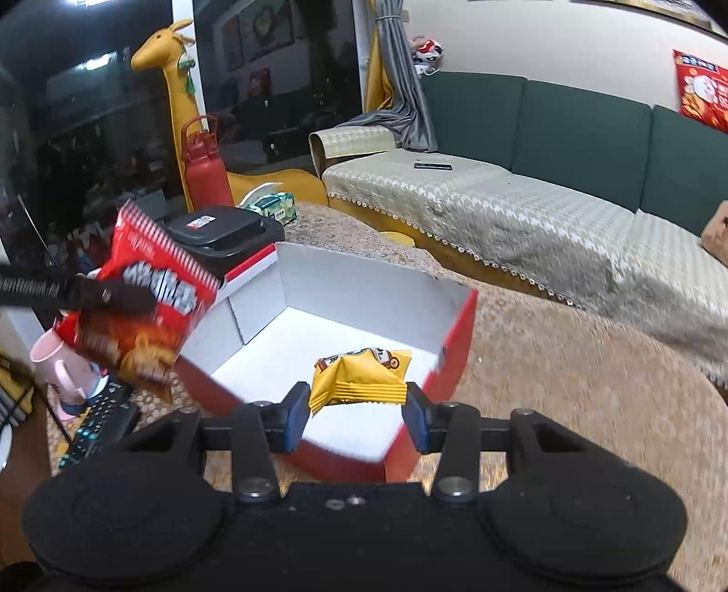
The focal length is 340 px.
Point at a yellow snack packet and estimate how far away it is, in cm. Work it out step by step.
Position in the image: (359, 375)
Edges: (357, 351), (362, 403)
Span in pixels = √((362 - 357)² + (403 - 351)²) = 52 px
Actual span ≈ 2.2 cm
Distance = focal length · actual span / span in pixels = 340 · 2.2 / 52 = 14.4 cm
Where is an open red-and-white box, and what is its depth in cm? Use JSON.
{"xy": [455, 337], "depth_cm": 28.1}
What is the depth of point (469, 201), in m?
1.018
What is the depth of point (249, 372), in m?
0.408
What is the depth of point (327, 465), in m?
0.228
